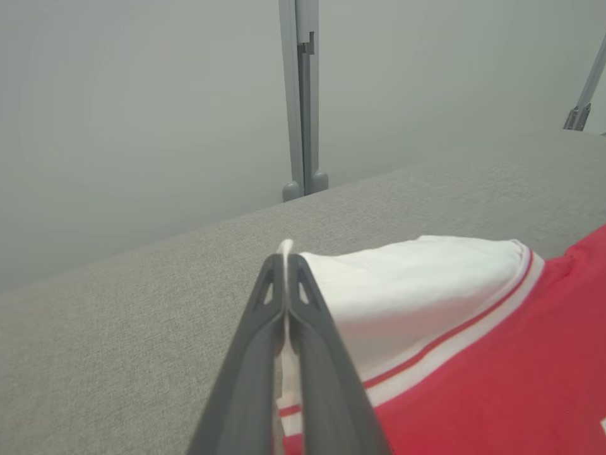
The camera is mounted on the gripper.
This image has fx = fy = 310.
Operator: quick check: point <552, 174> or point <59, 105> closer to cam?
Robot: point <552, 174>
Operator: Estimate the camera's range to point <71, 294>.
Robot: about 245 mm
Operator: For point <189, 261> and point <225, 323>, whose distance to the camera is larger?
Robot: point <189, 261>
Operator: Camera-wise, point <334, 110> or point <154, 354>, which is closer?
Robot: point <154, 354>
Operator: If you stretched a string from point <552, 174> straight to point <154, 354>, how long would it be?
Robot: about 427 mm
